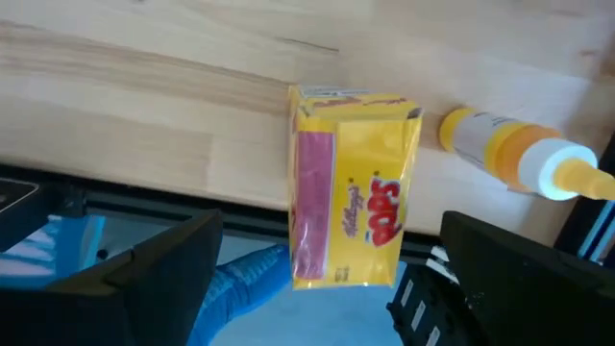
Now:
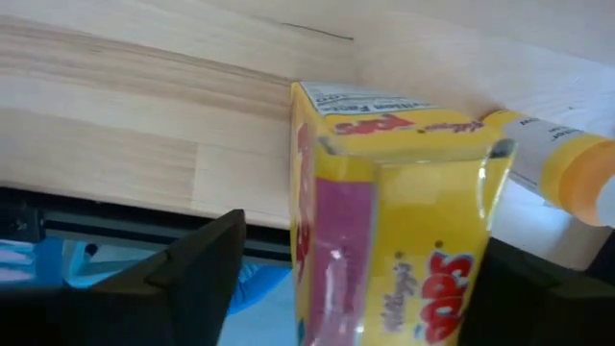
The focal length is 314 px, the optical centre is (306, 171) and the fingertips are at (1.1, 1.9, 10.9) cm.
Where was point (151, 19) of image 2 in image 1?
[178, 36]
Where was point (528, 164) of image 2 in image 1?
[476, 146]
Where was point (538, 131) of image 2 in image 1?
[485, 120]
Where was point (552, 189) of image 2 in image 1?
[491, 163]
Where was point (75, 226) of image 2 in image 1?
[111, 205]
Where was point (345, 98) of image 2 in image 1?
[324, 89]
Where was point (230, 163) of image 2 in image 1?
[239, 153]
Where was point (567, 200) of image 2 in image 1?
[500, 170]
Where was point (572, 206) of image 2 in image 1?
[503, 174]
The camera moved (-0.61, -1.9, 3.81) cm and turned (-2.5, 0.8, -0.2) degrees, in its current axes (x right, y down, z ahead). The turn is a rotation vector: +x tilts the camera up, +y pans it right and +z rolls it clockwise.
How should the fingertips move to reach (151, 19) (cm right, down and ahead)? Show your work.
In image 1: (178, 36)
Lens distortion: small
Corrected for the turn = (178, 36) rotated by (2.5, -0.8, 0.2) degrees = (171, 18)
Parallax in x = 171 − 151 = 20 px
Pixels from centre = 171 − 306 = -135 px
Depth = (focal length × move right − pixels from centre × move ahead) / parallax = (314 × (-0.61) − (-135) × 3.81) / 20 = (-191.54 − (-514.35)) / 20 = 322.81 / 20 = 16.1 cm
Right of the camera ≈ -8.1 cm
Down from the camera ≈ -7.9 cm
Offset = (right, down, depth) − fingertips = (-8.1, -7.9, 16.1) − (1.1, 1.9, 10.9) = (-9.2, -9.8, 5.2) cm
If I closed now, would that point be between the fingertips? no
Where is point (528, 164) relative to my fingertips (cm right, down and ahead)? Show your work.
In image 1: (476, 146)
Lens distortion: small
Corrected for the turn = (476, 146) rotated by (2.5, -0.8, 0.2) degrees = (471, 133)
Parallax in x = 471 − 528 = -57 px
Pixels from centre = 471 − 306 = 165 px
Depth = (focal length × move right − pixels from centre × move ahead) / parallax = (314 × (-0.61) − 165 × 3.81) / (-57) = (-191.54 − 628.65) / (-57) = -820.19 / (-57) = 14.4 cm
Right of the camera ≈ 10.4 cm
Down from the camera ≈ -0.3 cm
Offset = (right, down, depth) − fingertips = (10.4, -0.3, 14.4) − (1.1, 1.9, 10.9) = (9.3, -2.2, 3.5) cm
If I closed now, would that point be between the fingertips? no
